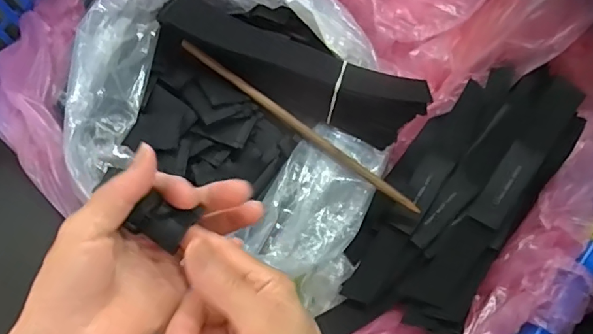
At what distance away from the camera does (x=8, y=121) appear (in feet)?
1.68

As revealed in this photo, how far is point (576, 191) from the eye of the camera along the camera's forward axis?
22.39 inches

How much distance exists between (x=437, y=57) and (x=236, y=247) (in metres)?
0.44

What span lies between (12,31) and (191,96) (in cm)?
33.2

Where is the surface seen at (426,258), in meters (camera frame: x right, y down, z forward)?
(0.156, 0.110, 0.593)

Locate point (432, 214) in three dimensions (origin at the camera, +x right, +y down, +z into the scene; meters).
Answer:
(0.163, 0.057, 0.593)

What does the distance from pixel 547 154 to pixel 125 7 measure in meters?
0.52

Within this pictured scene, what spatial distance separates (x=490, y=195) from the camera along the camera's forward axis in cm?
57.0

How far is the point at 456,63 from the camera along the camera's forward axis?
2.087 ft

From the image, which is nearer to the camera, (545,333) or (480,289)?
(545,333)

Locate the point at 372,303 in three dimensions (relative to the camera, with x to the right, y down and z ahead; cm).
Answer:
(9.3, 16.8, 60.3)

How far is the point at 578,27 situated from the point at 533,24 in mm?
49

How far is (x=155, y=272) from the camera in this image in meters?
0.29

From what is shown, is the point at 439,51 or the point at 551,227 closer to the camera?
the point at 551,227

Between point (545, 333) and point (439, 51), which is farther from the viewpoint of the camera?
point (439, 51)

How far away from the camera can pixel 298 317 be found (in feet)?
0.87

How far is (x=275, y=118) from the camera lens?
0.60 meters

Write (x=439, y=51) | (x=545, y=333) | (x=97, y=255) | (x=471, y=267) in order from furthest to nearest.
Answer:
(x=439, y=51) → (x=471, y=267) → (x=545, y=333) → (x=97, y=255)

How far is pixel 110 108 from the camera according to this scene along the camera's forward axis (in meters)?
0.53

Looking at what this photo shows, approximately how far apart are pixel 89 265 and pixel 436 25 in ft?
1.69

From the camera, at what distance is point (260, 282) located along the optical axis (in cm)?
27.8

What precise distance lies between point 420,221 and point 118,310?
1.360 feet

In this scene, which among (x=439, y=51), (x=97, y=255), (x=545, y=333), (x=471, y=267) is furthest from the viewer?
(x=439, y=51)
